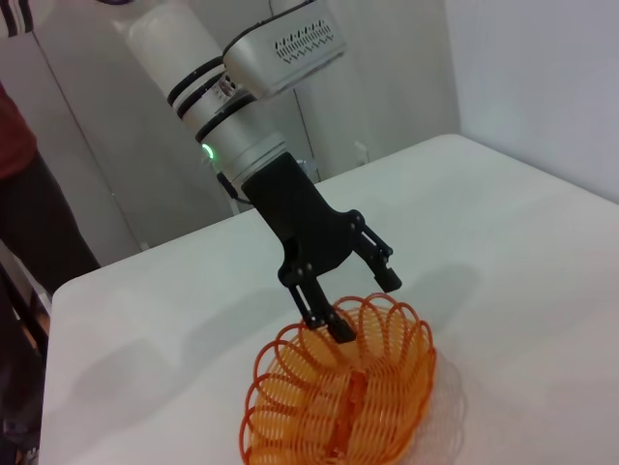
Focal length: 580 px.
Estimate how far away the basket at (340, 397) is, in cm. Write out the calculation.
True size: about 13.7 cm
Edges: (253, 379), (433, 379)
Size in the image = 433 - 253 = 180 px
Distance = focal length * true size / size in the image = 580 * 13.7 / 180 = 44.1 cm
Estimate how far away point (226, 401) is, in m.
0.509
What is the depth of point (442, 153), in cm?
84.7
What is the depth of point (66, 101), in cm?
182.1
